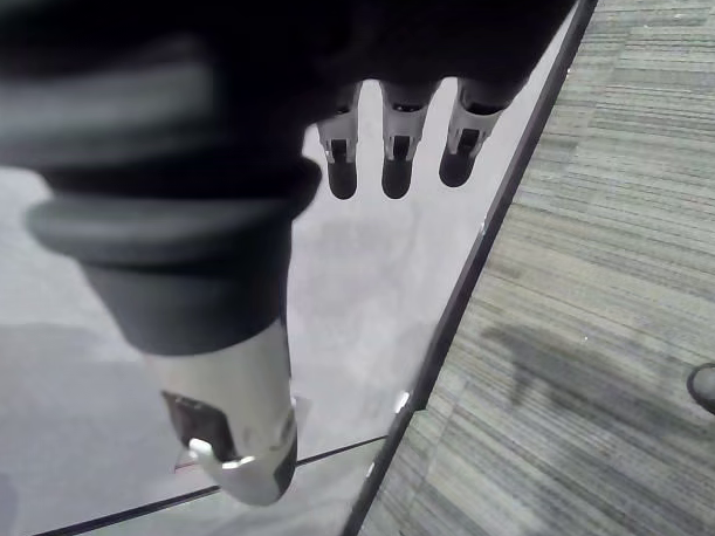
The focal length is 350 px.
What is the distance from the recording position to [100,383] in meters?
0.269

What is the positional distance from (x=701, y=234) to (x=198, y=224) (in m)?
0.662

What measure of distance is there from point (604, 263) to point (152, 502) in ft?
2.194

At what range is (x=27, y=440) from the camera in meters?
0.244

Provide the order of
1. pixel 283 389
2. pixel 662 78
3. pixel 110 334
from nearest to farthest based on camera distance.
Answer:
pixel 283 389 < pixel 110 334 < pixel 662 78

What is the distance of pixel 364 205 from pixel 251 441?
357 mm

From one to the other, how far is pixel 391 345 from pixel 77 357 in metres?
0.405

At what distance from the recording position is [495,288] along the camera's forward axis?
645 mm

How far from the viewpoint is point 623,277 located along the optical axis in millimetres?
531

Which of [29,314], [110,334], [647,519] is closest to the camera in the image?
[29,314]

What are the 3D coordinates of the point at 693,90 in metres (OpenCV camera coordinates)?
(0.493, -0.261, 0.520)

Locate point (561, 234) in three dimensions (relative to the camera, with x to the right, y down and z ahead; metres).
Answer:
(0.341, -0.056, 0.597)

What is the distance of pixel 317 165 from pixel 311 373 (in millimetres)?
411

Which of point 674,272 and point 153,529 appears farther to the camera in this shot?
point 674,272

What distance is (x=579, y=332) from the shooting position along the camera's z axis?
0.549 m

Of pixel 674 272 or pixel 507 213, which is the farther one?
pixel 507 213

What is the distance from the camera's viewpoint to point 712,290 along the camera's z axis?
18.31 inches

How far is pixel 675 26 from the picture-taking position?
54.8 cm

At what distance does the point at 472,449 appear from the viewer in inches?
23.92

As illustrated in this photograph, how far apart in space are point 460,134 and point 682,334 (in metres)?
0.538

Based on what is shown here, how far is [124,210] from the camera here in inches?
1.66

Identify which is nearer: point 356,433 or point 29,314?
point 29,314

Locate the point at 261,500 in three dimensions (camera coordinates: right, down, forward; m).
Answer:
(-0.022, 0.054, 0.079)
